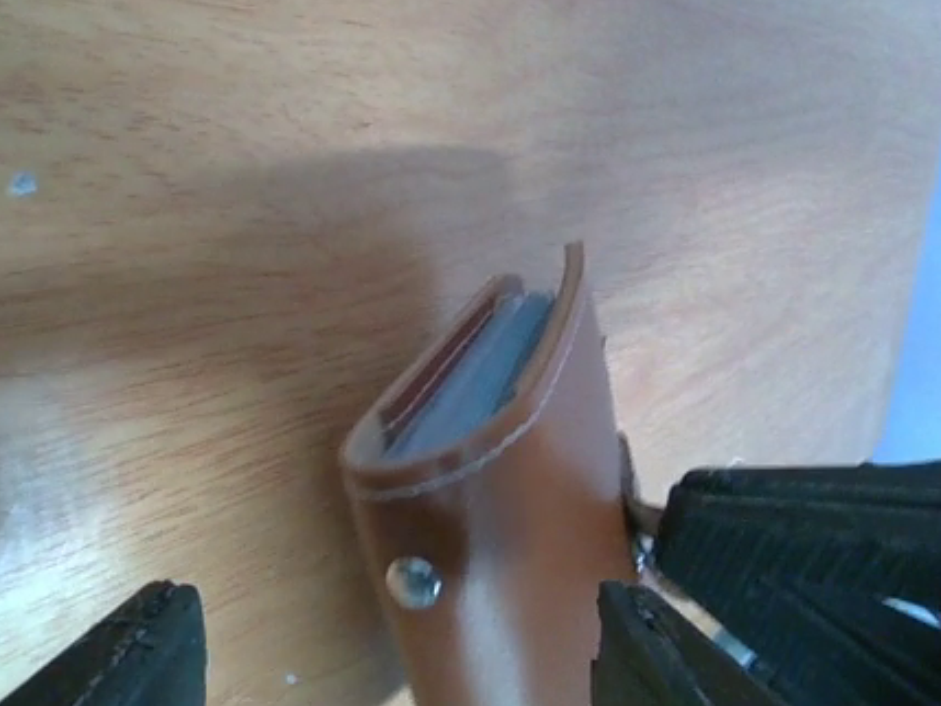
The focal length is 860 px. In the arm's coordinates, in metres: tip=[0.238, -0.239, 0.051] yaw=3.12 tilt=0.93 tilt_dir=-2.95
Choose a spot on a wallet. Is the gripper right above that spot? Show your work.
Wallet: pixel (483, 474)
Where the gripper would land: (157, 513)
Gap right in the picture ≈ 0.013 m
Gap up in the picture ≈ 0.015 m
Picture right, in the arm's axes = (cos(yaw), sin(yaw)) = (cos(3.12), sin(3.12)) = (-1.000, 0.022)
Picture up, in the arm's axes = (-sin(yaw), cos(yaw)) = (-0.022, -1.000)
Move = gap right · picture right + gap up · picture up = 0.013 · (-1.000, 0.022) + 0.015 · (-0.022, -1.000) = (-0.013, -0.015) m
Goal = tip + move = (0.238, -0.239) + (-0.013, -0.015) = (0.225, -0.254) m
Length of the move = √((-0.013)² + (-0.015)²) = 0.01985 m
Lined up (within 0.02 m)? 0.01985 < 0.02, so yes
